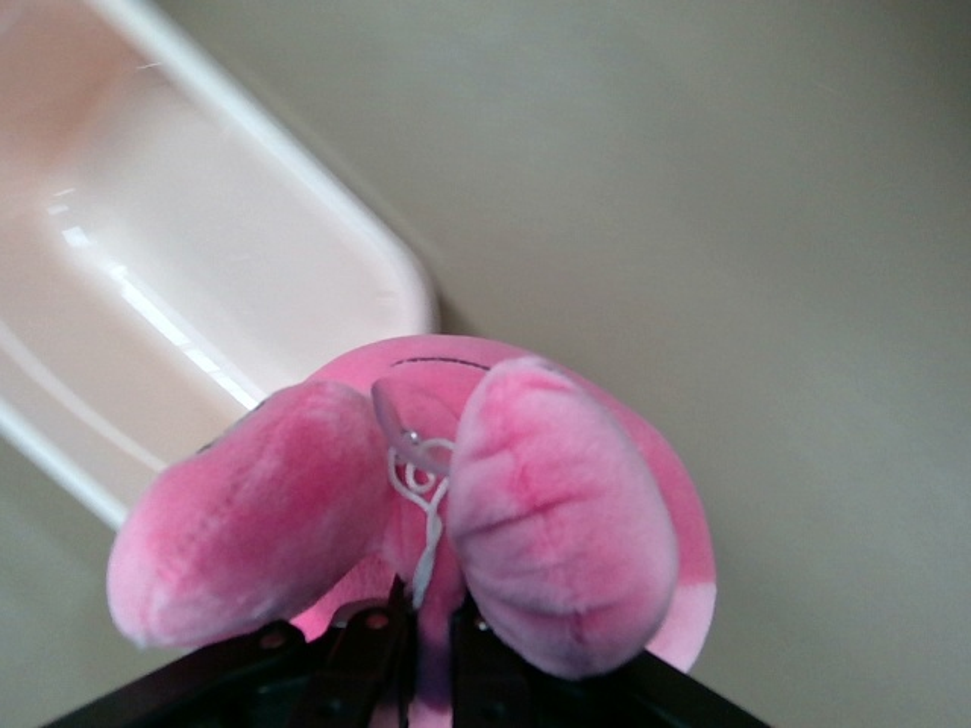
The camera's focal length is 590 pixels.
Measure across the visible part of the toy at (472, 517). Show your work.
Real span ~ 15.4 cm
Edge pixels: (109, 596), (684, 472)
Apparent span = sqrt((684 - 109)**2 + (596 - 472)**2) = 588 px
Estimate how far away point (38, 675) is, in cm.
55.6
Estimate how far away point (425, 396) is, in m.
0.166
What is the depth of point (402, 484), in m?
0.151
